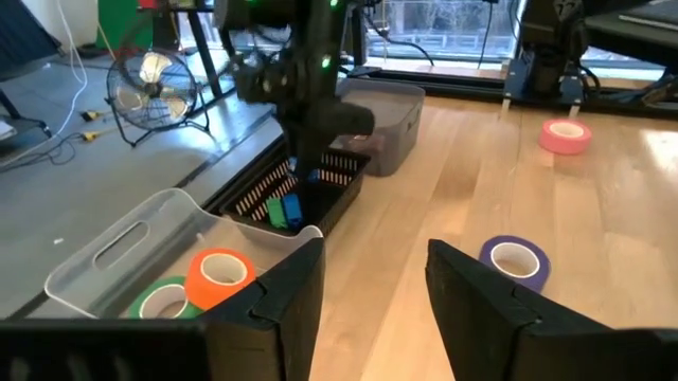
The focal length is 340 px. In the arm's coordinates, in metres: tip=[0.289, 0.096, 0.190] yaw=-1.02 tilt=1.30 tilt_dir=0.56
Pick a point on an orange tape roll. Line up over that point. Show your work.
Orange tape roll: pixel (217, 274)
Spot straight below the gripper: below the image
Error right in the image ≈ -0.135 m
Error up in the image ≈ 0.138 m
Image right, in the arm's axes = (cos(yaw), sin(yaw)) = (cos(-1.02), sin(-1.02)) = (0.523, -0.852)
Image up, in the arm's axes = (-sin(yaw), cos(yaw)) = (0.852, 0.523)
Move = error right · image right + error up · image up = -0.135 · (0.523, -0.852) + 0.138 · (0.852, 0.523) = (0.047, 0.187) m
New position = tip + move = (0.289, 0.096) + (0.047, 0.187) = (0.336, 0.283) m
Distance to move = √(0.047² + 0.187²) = 0.193 m
Lined up to begin with (within 0.02 m)? 0.193 ≥ 0.02, so no
